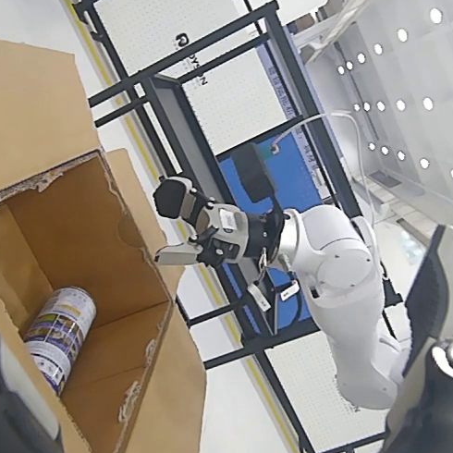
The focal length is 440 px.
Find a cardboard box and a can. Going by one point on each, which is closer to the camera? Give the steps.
Cardboard box: pixel (45, 213), depth ≈ 59.7 cm
Can: pixel (54, 337), depth ≈ 49.5 cm
Compare the depths: 49.5 < 59.7
Closer to the camera: can
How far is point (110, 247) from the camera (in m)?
0.60
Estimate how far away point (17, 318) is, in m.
0.54
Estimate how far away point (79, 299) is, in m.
0.57
